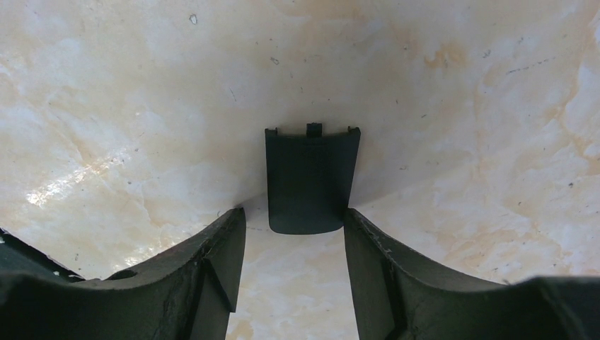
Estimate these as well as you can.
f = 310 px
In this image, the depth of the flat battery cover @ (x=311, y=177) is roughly 0.134 meters.
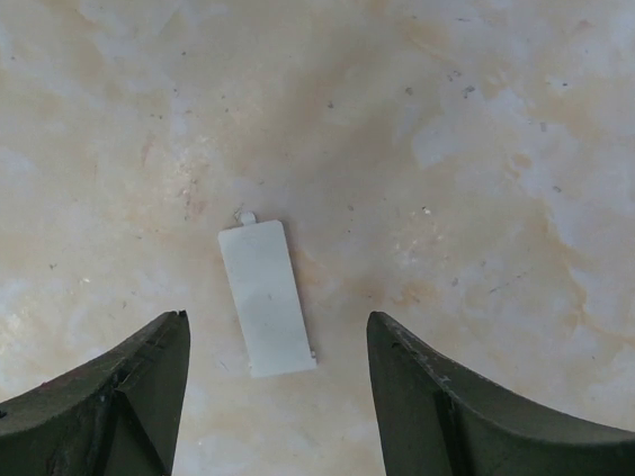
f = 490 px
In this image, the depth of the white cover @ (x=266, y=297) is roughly 0.184 meters.
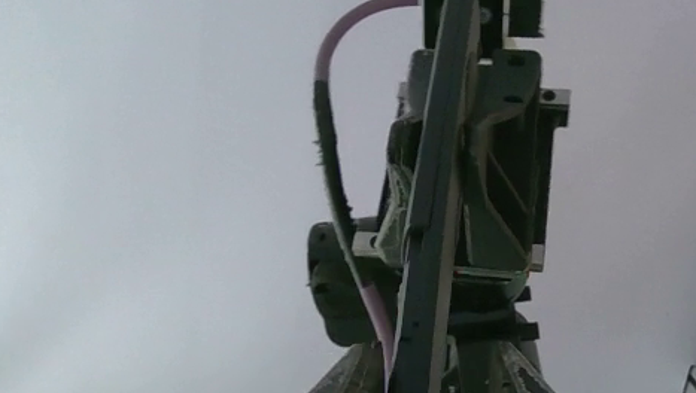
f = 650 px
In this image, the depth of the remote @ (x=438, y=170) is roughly 0.168 meters.
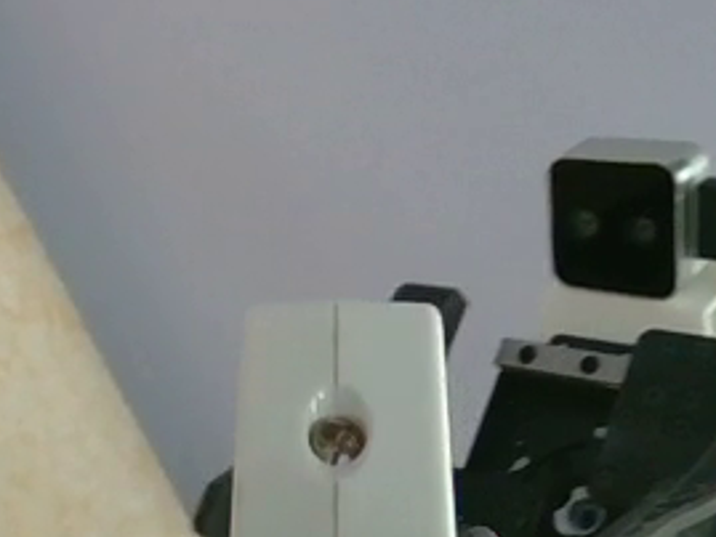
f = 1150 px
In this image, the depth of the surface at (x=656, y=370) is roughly 0.306 meters.
